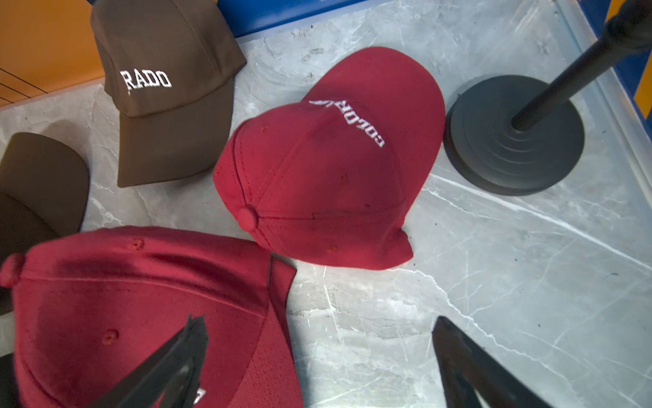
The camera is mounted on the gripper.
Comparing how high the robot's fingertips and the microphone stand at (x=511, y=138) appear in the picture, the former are lower.
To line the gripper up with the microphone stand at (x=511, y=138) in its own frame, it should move 17 cm right and 4 cm up.
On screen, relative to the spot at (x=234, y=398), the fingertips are higher.
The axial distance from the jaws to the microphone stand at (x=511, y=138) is 15 cm.
